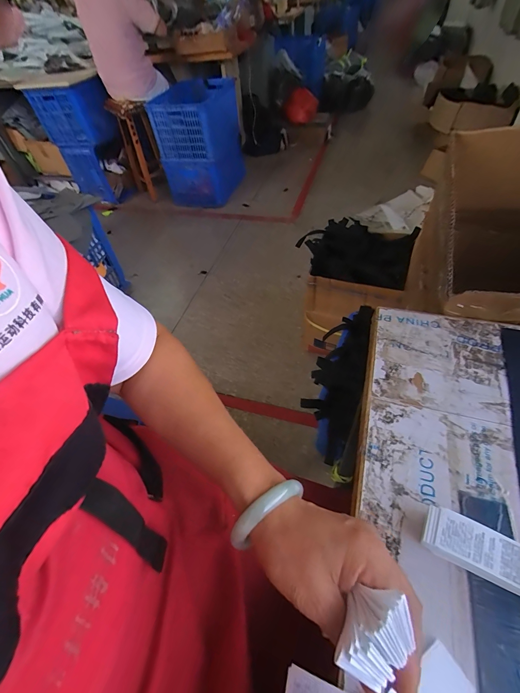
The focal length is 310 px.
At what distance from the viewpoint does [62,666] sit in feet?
0.585

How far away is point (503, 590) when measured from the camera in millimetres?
246

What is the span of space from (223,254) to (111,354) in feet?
5.799

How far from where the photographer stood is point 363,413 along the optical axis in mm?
354

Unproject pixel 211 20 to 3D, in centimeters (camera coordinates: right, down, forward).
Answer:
(-29.6, -200.4, 190.8)

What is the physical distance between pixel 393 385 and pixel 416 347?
0.071 m

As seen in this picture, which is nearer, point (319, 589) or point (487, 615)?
point (319, 589)

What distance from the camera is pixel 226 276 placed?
172.1 centimetres

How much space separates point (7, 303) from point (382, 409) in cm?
34.4

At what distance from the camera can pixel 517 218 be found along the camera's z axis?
65.0 centimetres

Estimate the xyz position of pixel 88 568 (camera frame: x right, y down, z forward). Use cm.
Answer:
(-11.4, 14.9, 20.8)

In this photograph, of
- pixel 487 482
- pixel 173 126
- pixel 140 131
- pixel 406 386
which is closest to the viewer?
pixel 487 482

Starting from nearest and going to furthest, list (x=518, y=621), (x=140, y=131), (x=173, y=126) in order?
(x=518, y=621)
(x=173, y=126)
(x=140, y=131)

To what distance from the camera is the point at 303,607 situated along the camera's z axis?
19.8 cm

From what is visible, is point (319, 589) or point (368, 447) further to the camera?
point (368, 447)

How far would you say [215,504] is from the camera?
32.7 centimetres

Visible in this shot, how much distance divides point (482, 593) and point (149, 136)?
8.602 ft

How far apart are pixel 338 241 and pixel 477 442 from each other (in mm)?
937

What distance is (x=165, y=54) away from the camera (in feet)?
6.700

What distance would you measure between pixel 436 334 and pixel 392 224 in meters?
1.651

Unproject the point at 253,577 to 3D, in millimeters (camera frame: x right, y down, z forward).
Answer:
(-7, 242, 326)

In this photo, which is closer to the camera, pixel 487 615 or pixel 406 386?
pixel 487 615

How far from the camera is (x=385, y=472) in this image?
1.015ft
